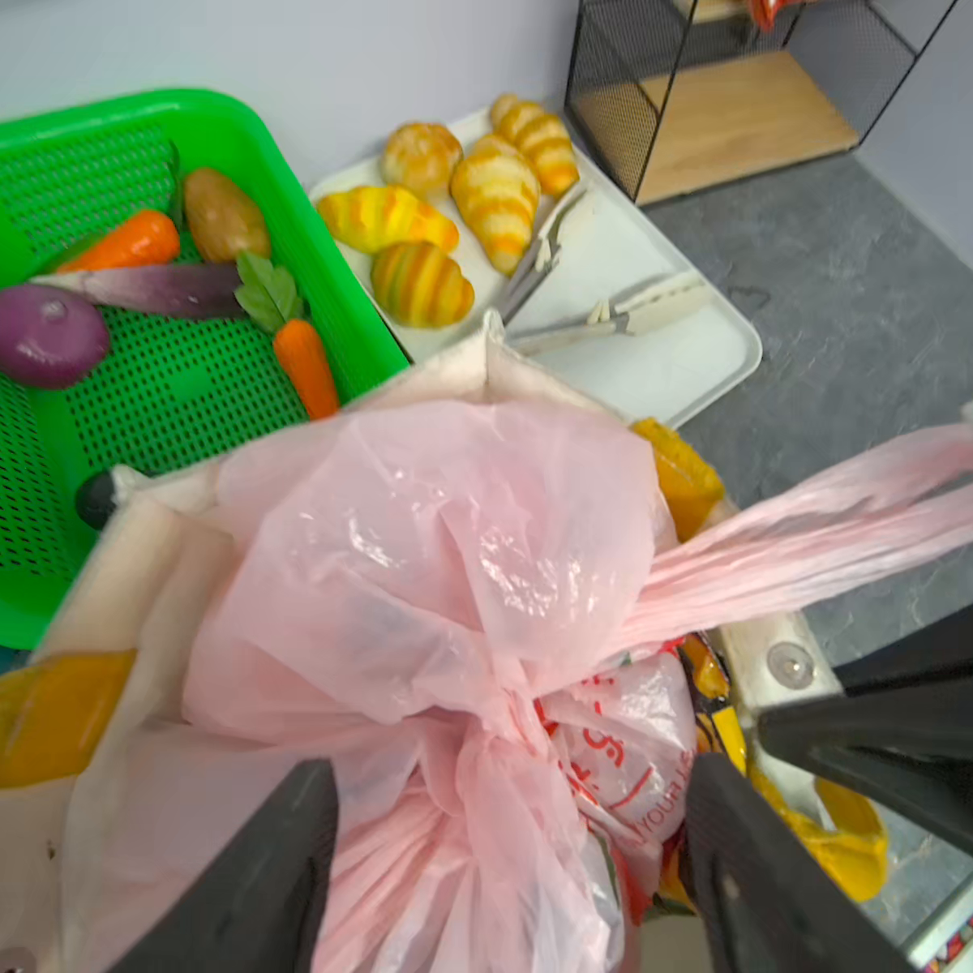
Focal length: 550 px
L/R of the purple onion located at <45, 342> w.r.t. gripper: left
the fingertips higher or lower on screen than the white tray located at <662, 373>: lower
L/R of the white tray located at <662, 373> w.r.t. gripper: right
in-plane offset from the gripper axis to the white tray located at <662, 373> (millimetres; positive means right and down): 147, 49
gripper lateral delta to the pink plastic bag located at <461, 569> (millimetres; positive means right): -9
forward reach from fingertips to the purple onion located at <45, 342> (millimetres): 322
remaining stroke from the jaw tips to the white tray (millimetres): 402
